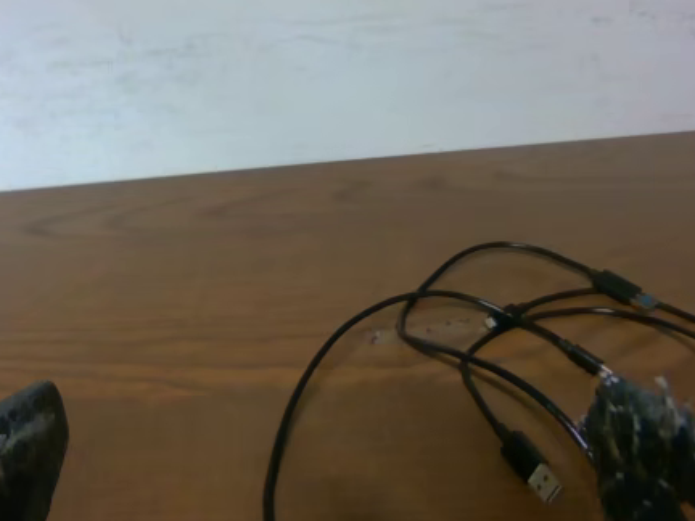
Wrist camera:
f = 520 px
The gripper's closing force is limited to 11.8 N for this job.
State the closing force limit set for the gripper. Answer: 11.8 N
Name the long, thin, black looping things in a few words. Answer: Black USB cables
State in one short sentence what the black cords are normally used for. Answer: They are normally used to charge devices or transfer data.
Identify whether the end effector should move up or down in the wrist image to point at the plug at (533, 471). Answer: down
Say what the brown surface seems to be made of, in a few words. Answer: Wood, or a wood-look laminate
